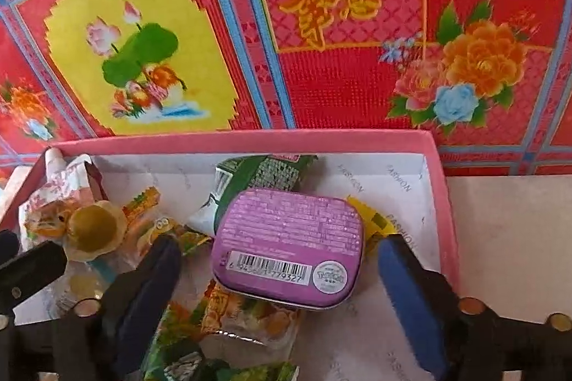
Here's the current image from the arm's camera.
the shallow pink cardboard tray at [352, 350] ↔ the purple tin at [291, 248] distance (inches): 2
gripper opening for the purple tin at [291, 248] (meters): 0.06
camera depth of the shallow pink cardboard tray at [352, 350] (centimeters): 12
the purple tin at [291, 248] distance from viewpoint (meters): 0.12
